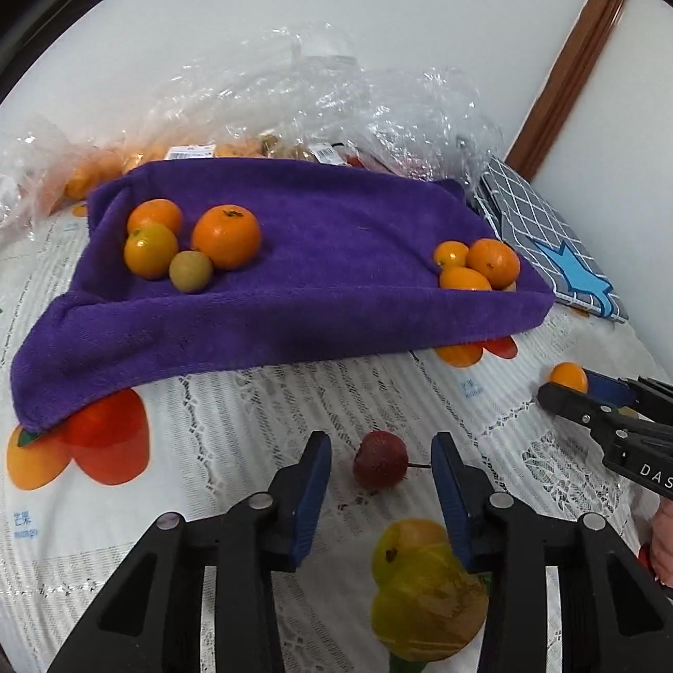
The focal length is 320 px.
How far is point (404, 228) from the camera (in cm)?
28.8
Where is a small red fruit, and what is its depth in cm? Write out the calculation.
Position in the image: (380, 466)
Edge pixels: (356, 453), (407, 469)
Span in the image = √((407 − 356)² + (469 − 453)²) = 53 px
Real span ≈ 2.1 cm
Depth = focal length × real span / span in the image = 320 × 2.1 / 53 = 12.7 cm
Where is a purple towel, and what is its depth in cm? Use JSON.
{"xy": [342, 276], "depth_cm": 20.5}
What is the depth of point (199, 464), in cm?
10.5
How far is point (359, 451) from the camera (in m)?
0.12
